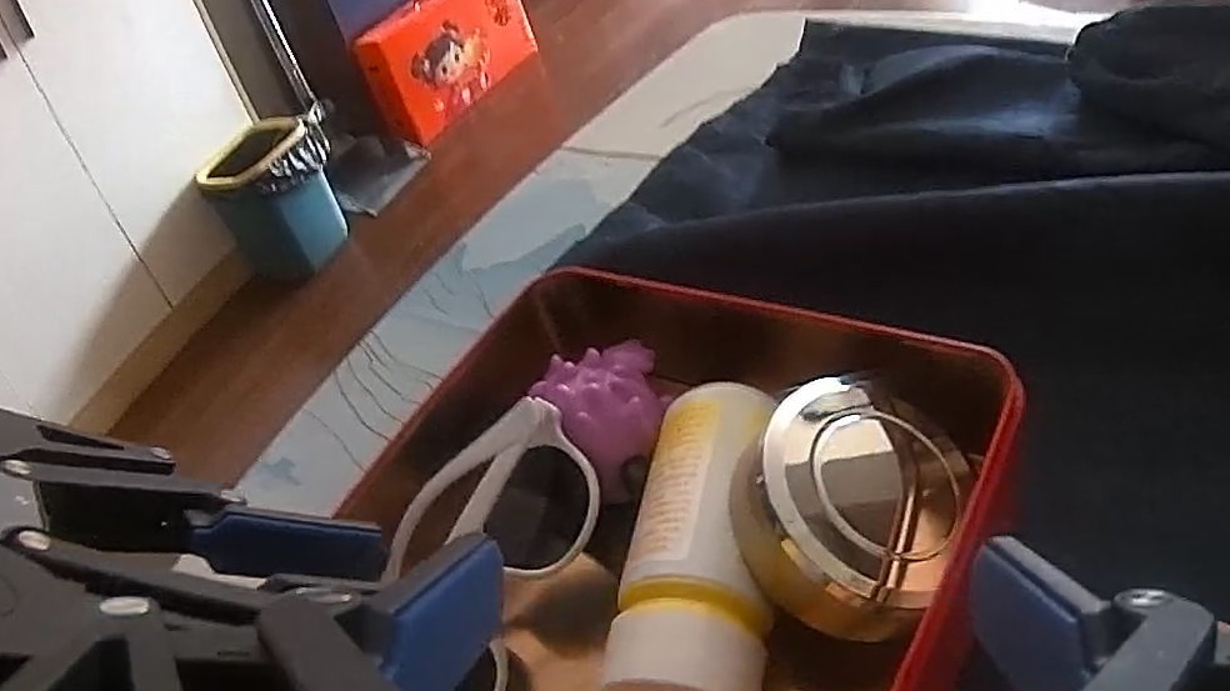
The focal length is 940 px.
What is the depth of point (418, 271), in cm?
177.3
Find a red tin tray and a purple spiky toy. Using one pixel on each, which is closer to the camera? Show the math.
Red tin tray: at (920, 669), depth ≈ 20.6 cm
Purple spiky toy: at (605, 386), depth ≈ 30.3 cm
Compare the depths: 20.6 < 30.3
Closer: red tin tray
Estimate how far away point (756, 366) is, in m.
0.316
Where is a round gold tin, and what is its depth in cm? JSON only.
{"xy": [863, 505], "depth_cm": 24.8}
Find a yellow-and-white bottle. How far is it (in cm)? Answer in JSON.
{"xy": [693, 569], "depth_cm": 24.5}
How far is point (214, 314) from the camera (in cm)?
182.6
